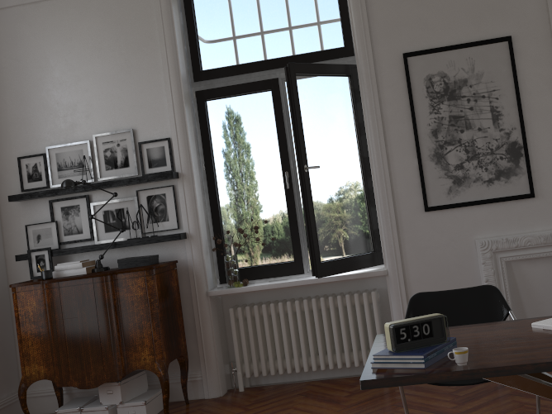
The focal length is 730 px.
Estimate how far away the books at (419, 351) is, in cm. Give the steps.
Edge pixels: (373, 358), (456, 345)
True size: about 37.5 cm
Size in the image = sqrt((456 - 373)^2 + (358 - 345)^2) = 84 px
Depth = focal length * true size / size in the image = 730 * 37.5 / 84 = 325.9 cm
